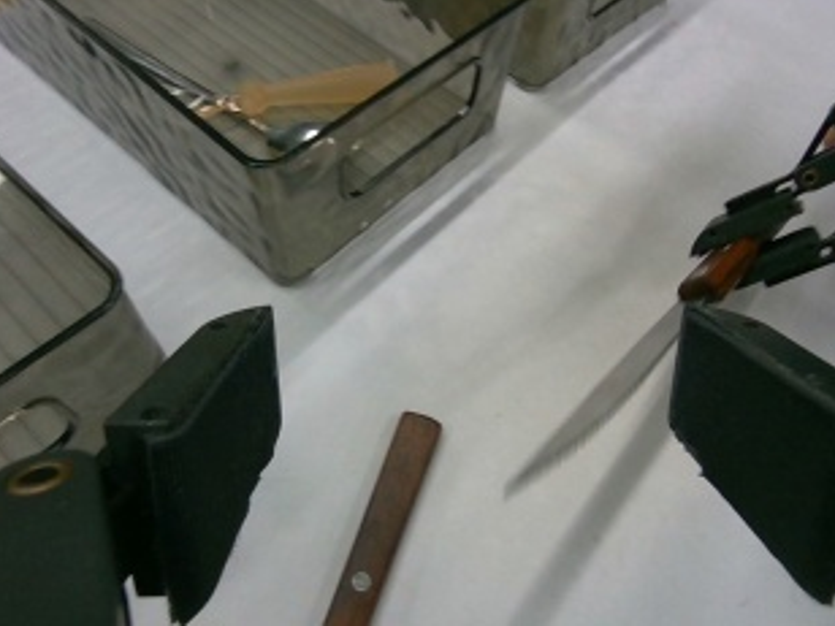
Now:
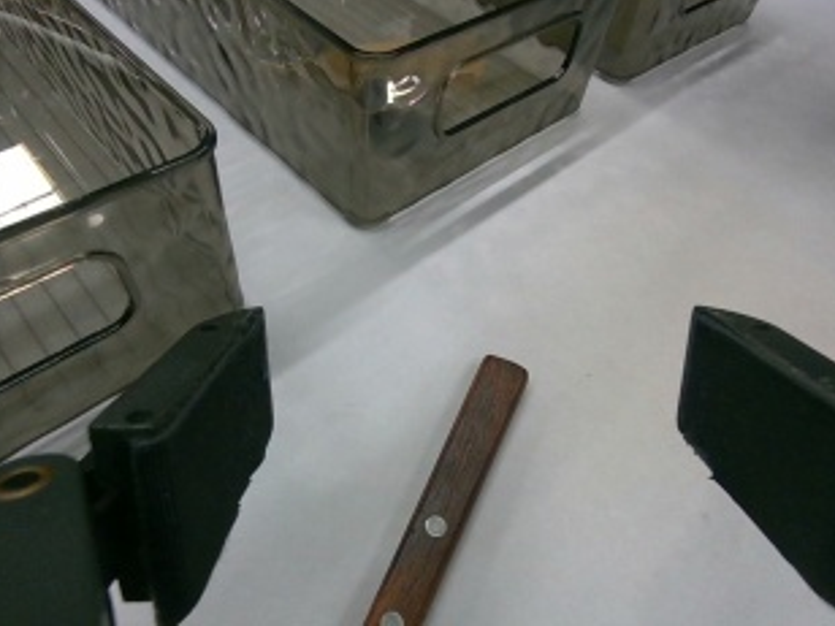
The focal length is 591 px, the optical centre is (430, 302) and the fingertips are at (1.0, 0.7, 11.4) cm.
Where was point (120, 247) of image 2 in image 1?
[55, 389]
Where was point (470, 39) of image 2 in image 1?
[366, 117]
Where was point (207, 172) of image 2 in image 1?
[120, 312]
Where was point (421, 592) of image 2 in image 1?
out of view
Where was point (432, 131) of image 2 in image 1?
[339, 196]
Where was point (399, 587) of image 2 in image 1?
out of view
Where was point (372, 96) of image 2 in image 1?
[274, 191]
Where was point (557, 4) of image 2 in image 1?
[451, 61]
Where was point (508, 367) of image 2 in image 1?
[423, 422]
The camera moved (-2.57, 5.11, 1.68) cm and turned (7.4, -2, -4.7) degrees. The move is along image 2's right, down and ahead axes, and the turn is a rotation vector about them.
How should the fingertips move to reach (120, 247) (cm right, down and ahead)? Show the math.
Match in image 1: (55, 389)
Lens distortion: small
Without the rotation = (55, 389) rotated by (-7.4, 2, 4.7) degrees = (66, 435)
Shift in y = 435 - 247 = 188 px
Pixels from centre = 435 - 302 = 133 px
Depth = (focal length · move down - pixels from centre · move ahead) / shift = (591 · 5.11 - 133 · 1.68) / 188 = (3020.01 - 223.44) / 188 = 2796.57 / 188 = 14.9 cm
Right of the camera = (x - centre x) · depth / focal length = (120 - 430) · 14.9 / 591 = -7.8 cm
Down from the camera = (y - centre y) · depth / focal length = (247 - 302) · 14.9 / 591 = -1.4 cm
Offset = (right, down, depth) - fingertips = (-7.8, -1.4, 14.9) - (1.0, 0.7, 11.4) = (-8.8, -2.1, 3.5) cm
Would closing now pinch that exact spot? no
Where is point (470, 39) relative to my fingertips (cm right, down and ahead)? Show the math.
Match in image 1: (366, 117)
Lens distortion: small
Without the rotation = (366, 117) rotated by (-7.4, 2, 4.7) degrees = (400, 195)
Shift in y = 195 - 39 = 156 px
Pixels from centre = 195 - 302 = -107 px
Depth = (focal length · move down - pixels from centre · move ahead) / shift = (591 · 5.11 - (-107) · 1.68) / 156 = (3020.01 - (-179.76)) / 156 = 3199.77 / 156 = 20.5 cm
Right of the camera = (x - centre x) · depth / focal length = (470 - 430) · 20.5 / 591 = 1.4 cm
Down from the camera = (y - centre y) · depth / focal length = (39 - 302) · 20.5 / 591 = -9.1 cm
Offset = (right, down, depth) - fingertips = (1.4, -9.1, 20.5) - (1.0, 0.7, 11.4) = (0.4, -9.8, 9.1) cm
Would closing now pinch that exact spot? no
